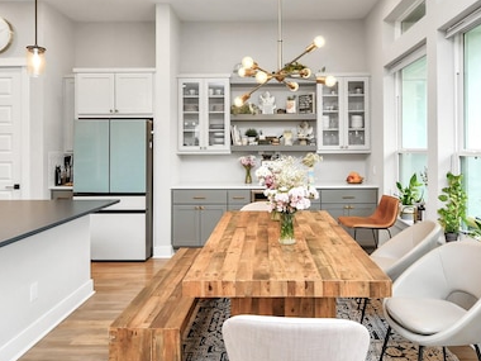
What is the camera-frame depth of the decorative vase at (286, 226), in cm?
237.1
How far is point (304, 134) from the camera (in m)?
5.336
